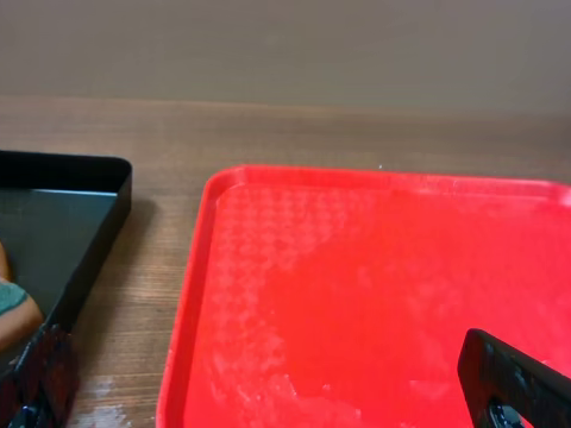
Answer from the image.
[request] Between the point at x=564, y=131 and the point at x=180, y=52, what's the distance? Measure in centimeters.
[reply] Looks like 57.6 cm.
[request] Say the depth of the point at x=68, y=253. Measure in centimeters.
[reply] Close to 29.9 cm.
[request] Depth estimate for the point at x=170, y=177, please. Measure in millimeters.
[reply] It's roughly 403 mm from the lens.
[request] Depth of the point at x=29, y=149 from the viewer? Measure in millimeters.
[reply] Around 427 mm.
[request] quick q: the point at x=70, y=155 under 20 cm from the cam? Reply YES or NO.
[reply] NO.
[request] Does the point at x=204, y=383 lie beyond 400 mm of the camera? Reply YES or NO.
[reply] NO.
